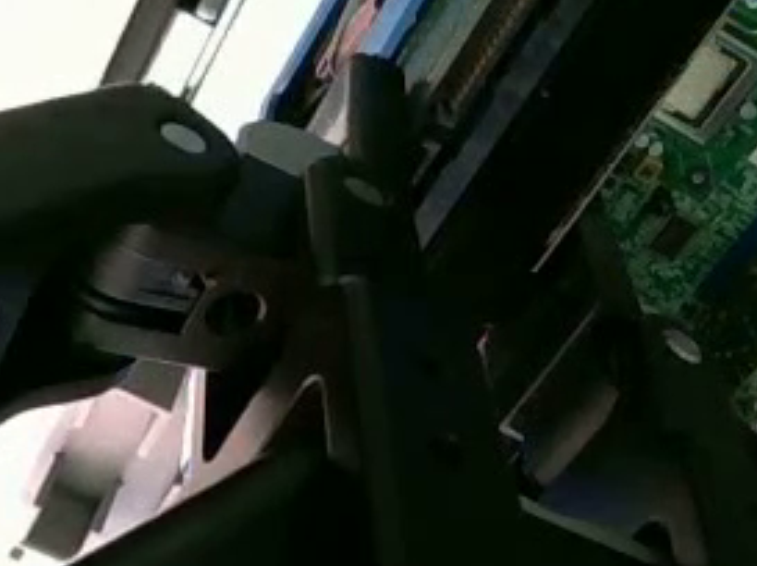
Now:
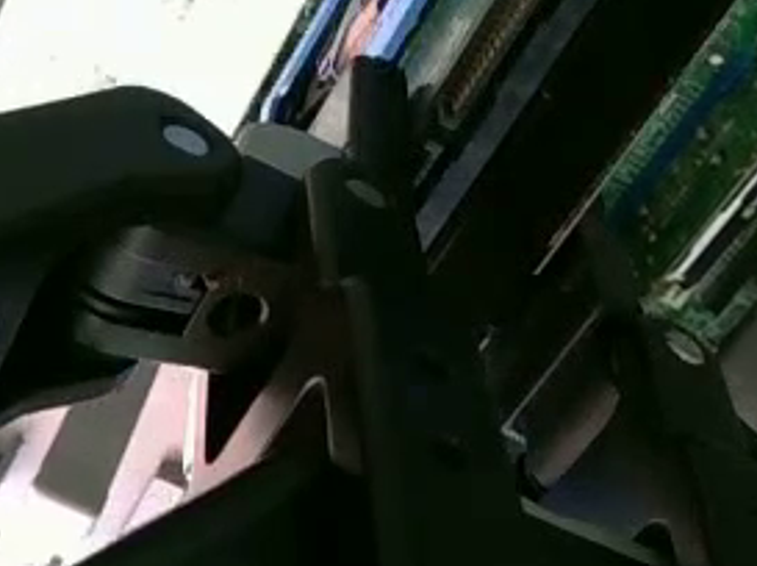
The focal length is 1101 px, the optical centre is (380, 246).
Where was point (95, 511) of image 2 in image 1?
out of view
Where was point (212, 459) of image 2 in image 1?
on the gripper
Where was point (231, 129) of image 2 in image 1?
hidden
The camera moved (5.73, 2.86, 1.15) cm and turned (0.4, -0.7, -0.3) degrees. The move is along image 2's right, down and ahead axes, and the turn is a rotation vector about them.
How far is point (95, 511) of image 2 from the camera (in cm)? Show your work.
Match in image 1: out of view, so can't triangulate
Depth ≈ 42.9 cm
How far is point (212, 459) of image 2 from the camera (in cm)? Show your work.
Match in image 1: it moves with the camera, so can't triangulate
Depth ≈ 10.9 cm
